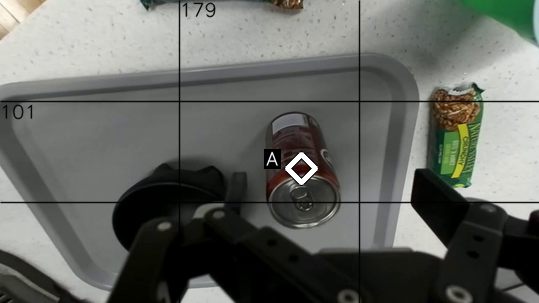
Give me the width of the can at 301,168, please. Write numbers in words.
Fifty-three millimetres
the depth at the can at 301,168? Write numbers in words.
Two hundred twenty-three millimetres
